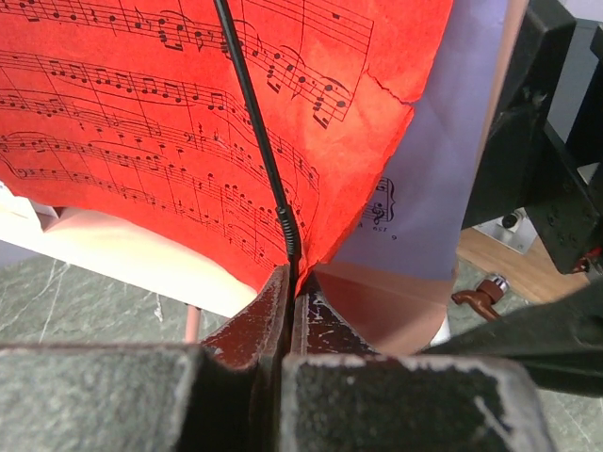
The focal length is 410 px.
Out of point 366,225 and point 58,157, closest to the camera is point 366,225.
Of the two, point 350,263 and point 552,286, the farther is point 552,286.
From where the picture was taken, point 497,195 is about 17.5 centimeters away.
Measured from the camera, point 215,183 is 17.9 centimeters away.
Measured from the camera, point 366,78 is 10.4 centimeters away.
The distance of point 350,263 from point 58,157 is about 14.9 centimeters.
